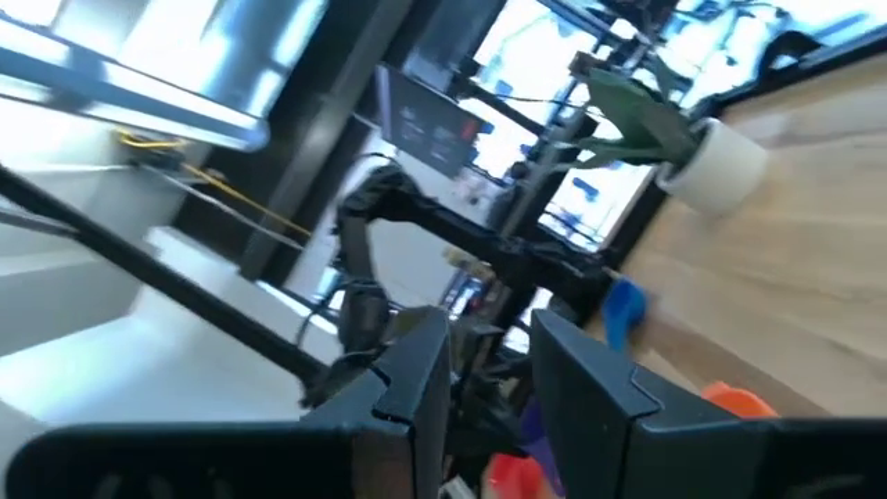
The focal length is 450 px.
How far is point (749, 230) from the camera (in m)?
0.470
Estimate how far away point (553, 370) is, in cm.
8.8
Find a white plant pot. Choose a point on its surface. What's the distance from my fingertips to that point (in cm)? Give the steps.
Where the fingertips would meet: pixel (495, 327), depth ≈ 10.9 cm
White plant pot: pixel (718, 179), depth ≈ 50.6 cm
Ahead = object depth − fingertip depth = 50.6 − 10.9 = 39.7 cm
Right of the fingertips ≈ 29.2 cm
Down from the fingertips ≈ -10.0 cm
Straight-line distance = √(ahead² + right² + down²) = √(39.7² + 29.2² + (-10.0)²) = 50.3 cm
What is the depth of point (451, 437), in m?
0.461
